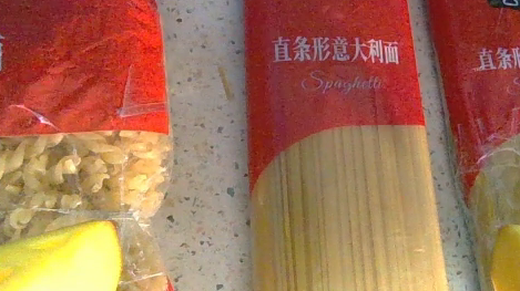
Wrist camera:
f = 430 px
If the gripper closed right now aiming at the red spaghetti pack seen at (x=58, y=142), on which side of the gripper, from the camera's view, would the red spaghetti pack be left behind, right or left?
left

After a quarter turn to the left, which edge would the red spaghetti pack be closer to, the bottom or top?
bottom

